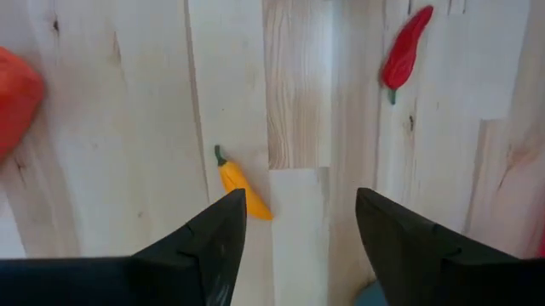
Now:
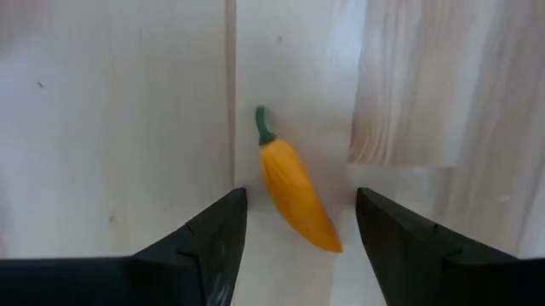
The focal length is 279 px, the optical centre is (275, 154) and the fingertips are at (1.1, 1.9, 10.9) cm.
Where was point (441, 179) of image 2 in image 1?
[323, 175]
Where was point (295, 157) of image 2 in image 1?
[238, 170]
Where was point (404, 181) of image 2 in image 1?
[301, 178]
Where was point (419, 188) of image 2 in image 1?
[311, 180]
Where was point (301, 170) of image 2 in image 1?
[241, 177]
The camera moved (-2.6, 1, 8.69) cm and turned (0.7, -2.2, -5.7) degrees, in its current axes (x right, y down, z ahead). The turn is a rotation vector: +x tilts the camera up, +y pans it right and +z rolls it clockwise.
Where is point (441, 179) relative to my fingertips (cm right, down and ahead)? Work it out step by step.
In image 1: (323, 175)
Lens distortion: small
Without the rotation = (323, 175) rotated by (-0.7, 2.2, 5.7) degrees = (332, 184)
Parallax in x = 332 - 441 = -109 px
Pixels from centre = 332 - 275 = 57 px
Depth = (focal length * move right - pixels from centre * move ahead) / parallax = (279 * (-2.6) - 57 * 8.69) / (-109) = (-725.4 - 495.33) / (-109) = -1220.73 / (-109) = 11.2 cm
Right of the camera = (x - centre x) * depth / focal length = (441 - 275) * 11.2 / 279 = 6.7 cm
Down from the camera = (y - centre y) * depth / focal length = (179 - 154) * 11.2 / 279 = 1.0 cm
From the fingertips = (right, down, depth) - fingertips = (6.7, 1.0, 11.2) - (1.1, 1.9, 10.9) = (5.6, -0.9, 0.3) cm
Between the fingers? no
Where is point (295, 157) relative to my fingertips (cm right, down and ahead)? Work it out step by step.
In image 1: (238, 170)
Lens distortion: small
Without the rotation = (238, 170) rotated by (-0.7, 2.2, 5.7) degrees = (247, 170)
Parallax in x = 247 - 295 = -48 px
Pixels from centre = 247 - 275 = -28 px
Depth = (focal length * move right - pixels from centre * move ahead) / parallax = (279 * (-2.6) - (-28) * 8.69) / (-48) = (-725.4 - (-243.32)) / (-48) = -482.08 / (-48) = 10.0 cm
Right of the camera = (x - centre x) * depth / focal length = (295 - 275) * 10.0 / 279 = 0.7 cm
Down from the camera = (y - centre y) * depth / focal length = (157 - 154) * 10.0 / 279 = 0.1 cm
From the fingertips = (right, down, depth) - fingertips = (0.7, 0.1, 10.0) - (1.1, 1.9, 10.9) = (-0.4, -1.8, -0.9) cm
Between the fingers? no
